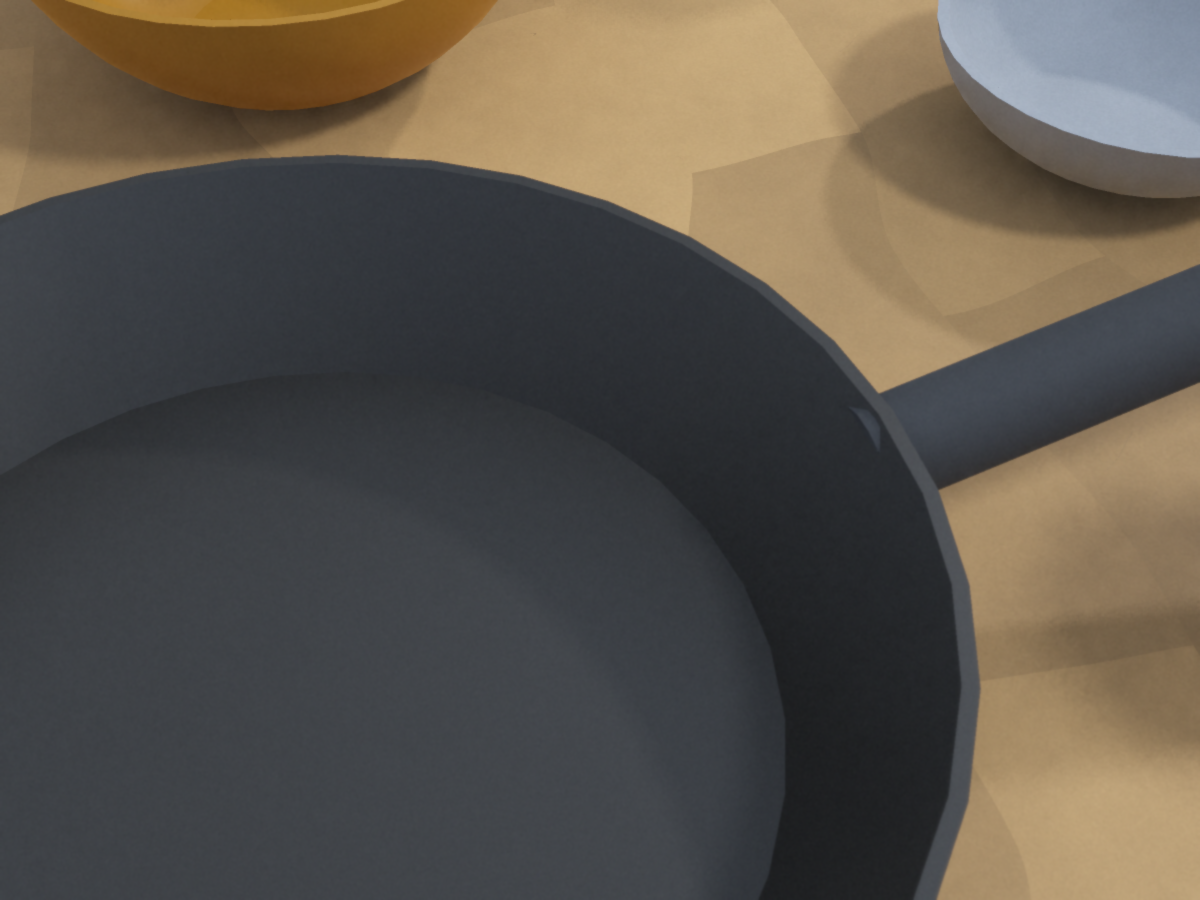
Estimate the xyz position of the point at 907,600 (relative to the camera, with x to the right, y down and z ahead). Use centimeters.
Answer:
(5.4, 2.6, 25.9)

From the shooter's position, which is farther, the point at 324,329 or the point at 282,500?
the point at 324,329

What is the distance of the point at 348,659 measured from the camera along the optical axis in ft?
0.946

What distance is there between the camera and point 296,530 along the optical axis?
1.019 feet

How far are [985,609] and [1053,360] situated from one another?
5.5cm

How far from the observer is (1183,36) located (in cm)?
43.2

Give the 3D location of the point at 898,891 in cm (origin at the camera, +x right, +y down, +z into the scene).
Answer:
(4.3, 6.4, 21.7)

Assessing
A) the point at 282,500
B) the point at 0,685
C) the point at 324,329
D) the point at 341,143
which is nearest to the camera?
the point at 0,685

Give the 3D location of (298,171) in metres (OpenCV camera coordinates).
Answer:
(-0.067, -0.062, 0.329)

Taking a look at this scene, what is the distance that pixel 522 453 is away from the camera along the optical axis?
326mm

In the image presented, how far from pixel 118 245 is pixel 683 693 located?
0.157 meters

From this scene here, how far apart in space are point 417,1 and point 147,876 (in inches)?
8.55

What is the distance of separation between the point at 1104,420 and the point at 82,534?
20.7 centimetres

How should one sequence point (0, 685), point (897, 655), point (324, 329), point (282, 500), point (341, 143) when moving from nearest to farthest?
point (897, 655)
point (0, 685)
point (282, 500)
point (324, 329)
point (341, 143)

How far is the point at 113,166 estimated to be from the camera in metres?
0.402

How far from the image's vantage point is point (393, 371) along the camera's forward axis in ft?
1.122

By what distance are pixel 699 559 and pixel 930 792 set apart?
0.292 feet

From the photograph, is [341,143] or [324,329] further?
[341,143]

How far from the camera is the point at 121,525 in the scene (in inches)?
12.24

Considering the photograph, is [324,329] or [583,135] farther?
[583,135]

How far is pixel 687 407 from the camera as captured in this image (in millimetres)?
315

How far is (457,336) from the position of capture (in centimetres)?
33.7

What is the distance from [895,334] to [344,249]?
0.132 meters
